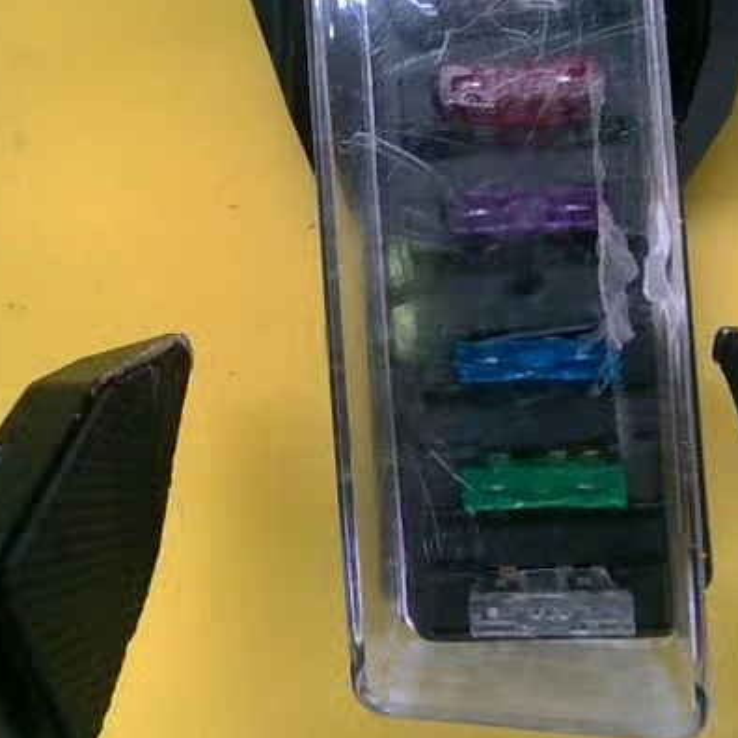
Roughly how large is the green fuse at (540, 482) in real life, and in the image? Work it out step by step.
True size ≈ 2.1 cm
Edges: (463, 485), (625, 480)
Size in the image = sqrt((625 - 463)^2 + (485 - 480)^2) = 162 px
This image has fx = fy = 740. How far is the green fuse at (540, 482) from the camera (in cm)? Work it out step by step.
Distance = focal length * true size / size in the image = 740 * 2.1 / 162 = 9.6 cm
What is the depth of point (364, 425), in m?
0.100
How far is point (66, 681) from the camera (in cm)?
6.3
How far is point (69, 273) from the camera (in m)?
0.130
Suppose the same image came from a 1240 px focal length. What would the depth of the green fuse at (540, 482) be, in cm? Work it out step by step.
Distance = focal length * true size / size in the image = 1240 * 2.1 / 162 = 16.1 cm
